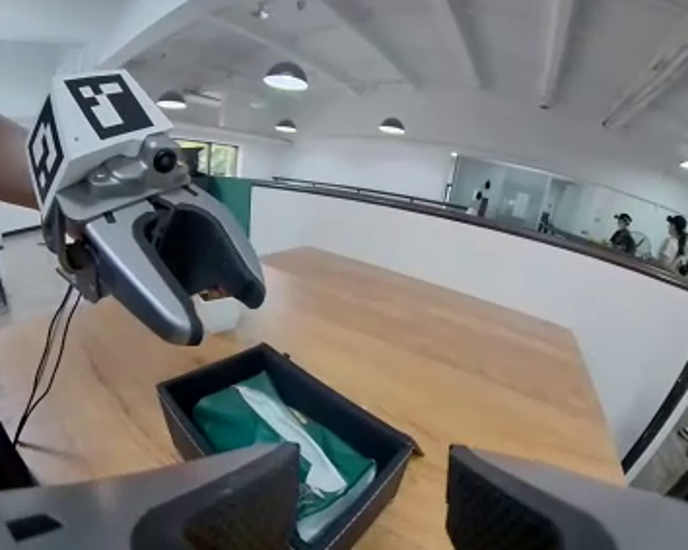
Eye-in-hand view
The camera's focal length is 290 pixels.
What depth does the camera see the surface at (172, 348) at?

17.8 inches or so.

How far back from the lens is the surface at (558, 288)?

It's 30.0 inches away.

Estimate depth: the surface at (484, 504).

The camera is 2.6 inches from the surface at (484, 504).

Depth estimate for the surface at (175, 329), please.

It's roughly 6.0 inches from the lens.

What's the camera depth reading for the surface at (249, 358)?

12.4 inches or so.

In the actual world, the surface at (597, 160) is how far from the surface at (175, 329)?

roughly 263.2 inches

